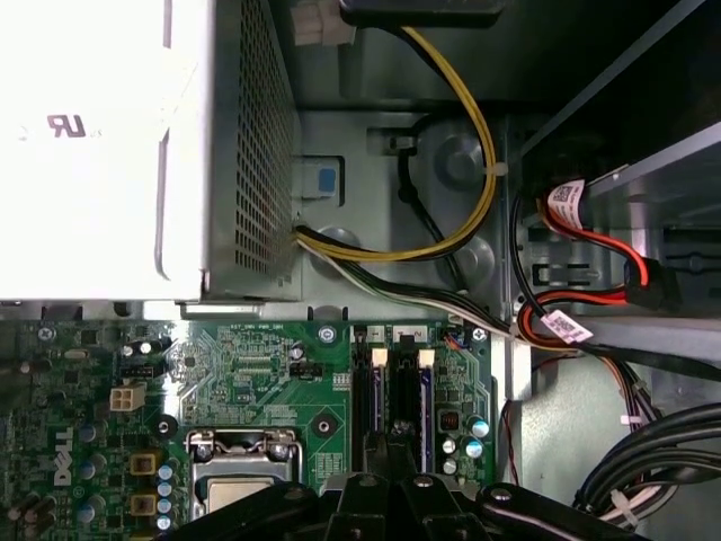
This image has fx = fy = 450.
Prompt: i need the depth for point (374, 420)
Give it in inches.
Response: approx. 8.0 in

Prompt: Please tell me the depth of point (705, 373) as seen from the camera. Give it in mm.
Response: approx. 149 mm

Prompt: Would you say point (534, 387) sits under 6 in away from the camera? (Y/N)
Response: N

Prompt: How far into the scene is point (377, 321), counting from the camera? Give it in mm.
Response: approx. 217 mm

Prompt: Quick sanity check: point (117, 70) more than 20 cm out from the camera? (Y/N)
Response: N

